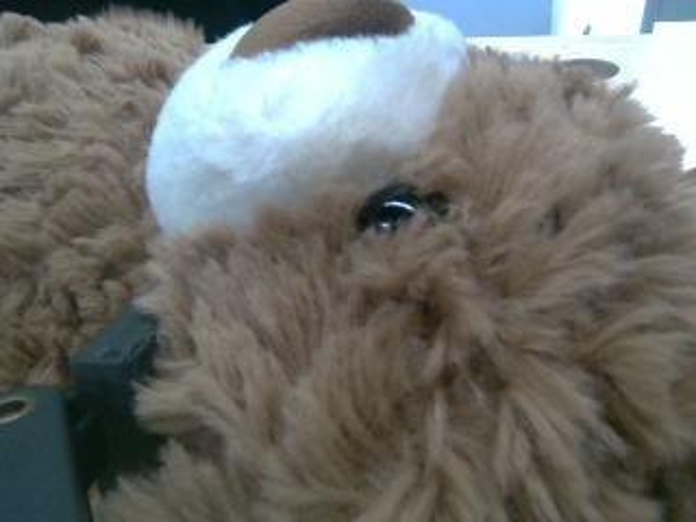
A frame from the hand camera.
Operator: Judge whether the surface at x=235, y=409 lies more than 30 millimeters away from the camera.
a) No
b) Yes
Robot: b)
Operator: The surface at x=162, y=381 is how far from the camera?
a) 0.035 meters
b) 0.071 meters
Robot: b)
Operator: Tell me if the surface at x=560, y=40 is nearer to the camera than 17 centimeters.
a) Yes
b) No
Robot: b)
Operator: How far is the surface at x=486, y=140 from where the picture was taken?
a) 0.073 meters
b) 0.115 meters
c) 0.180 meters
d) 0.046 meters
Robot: a)
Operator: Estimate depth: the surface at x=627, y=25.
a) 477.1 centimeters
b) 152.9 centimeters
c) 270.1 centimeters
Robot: b)
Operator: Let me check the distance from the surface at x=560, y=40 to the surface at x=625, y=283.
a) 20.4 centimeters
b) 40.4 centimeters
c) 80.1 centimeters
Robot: b)
